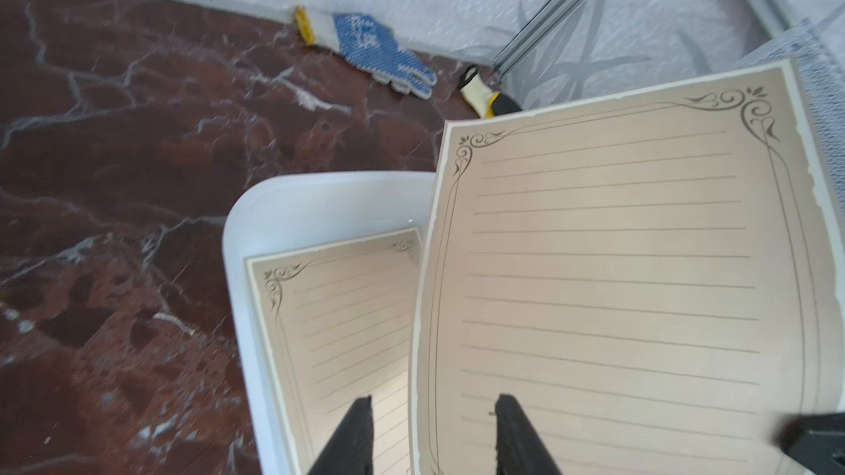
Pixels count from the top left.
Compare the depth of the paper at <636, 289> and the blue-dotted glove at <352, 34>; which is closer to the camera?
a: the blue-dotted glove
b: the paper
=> b
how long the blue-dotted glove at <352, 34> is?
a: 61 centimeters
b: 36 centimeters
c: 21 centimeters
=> c
